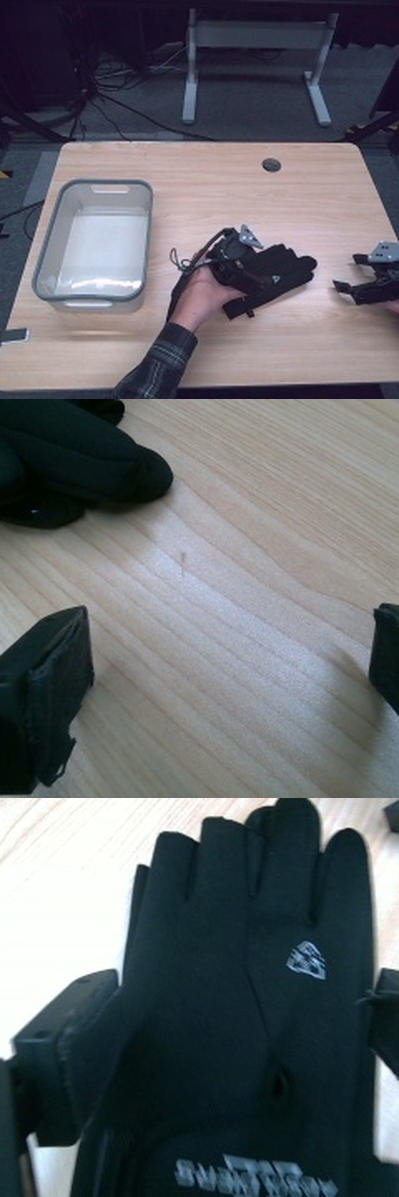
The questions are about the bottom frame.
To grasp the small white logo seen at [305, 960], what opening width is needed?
Around 1.5cm
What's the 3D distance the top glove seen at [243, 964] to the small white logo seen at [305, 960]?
Around 2.8cm
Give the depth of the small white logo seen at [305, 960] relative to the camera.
Around 15.9cm
